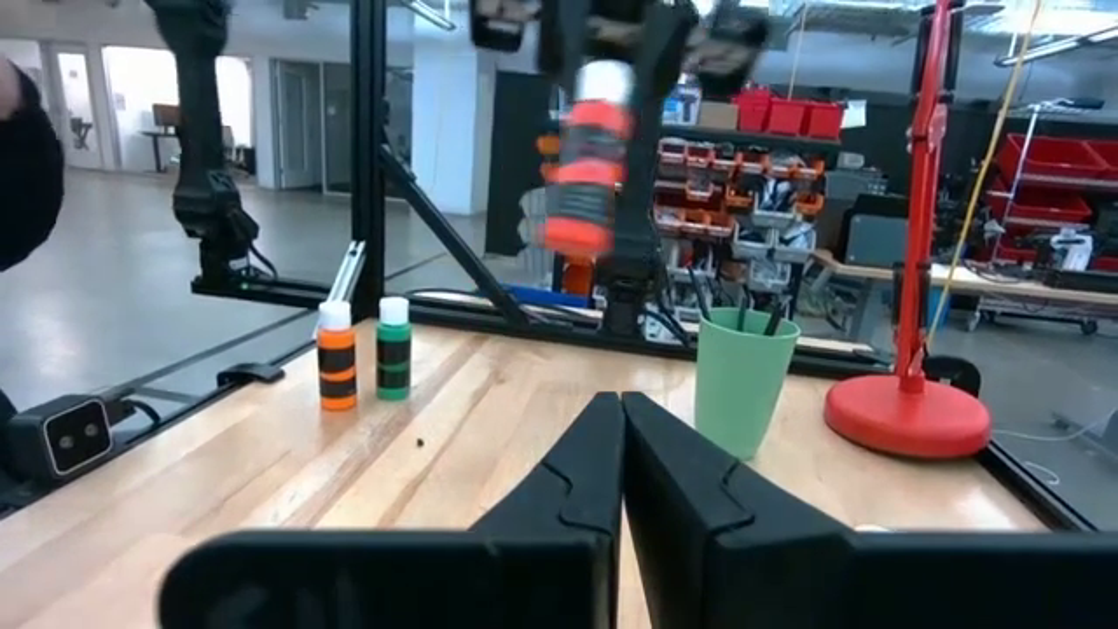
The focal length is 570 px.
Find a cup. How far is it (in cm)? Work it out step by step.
Pixel: (743, 357)
Opposite edges: (697, 367), (779, 394)
Size in pixels = √((779 − 697)² + (394 − 367)²) = 86 px
True size ≈ 7.2 cm
Depth = focal length × true size / size in pixels = 570 × 7.2 / 86 = 47.7 cm
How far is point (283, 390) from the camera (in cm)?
56.7
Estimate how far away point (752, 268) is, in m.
2.241
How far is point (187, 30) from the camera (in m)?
0.681
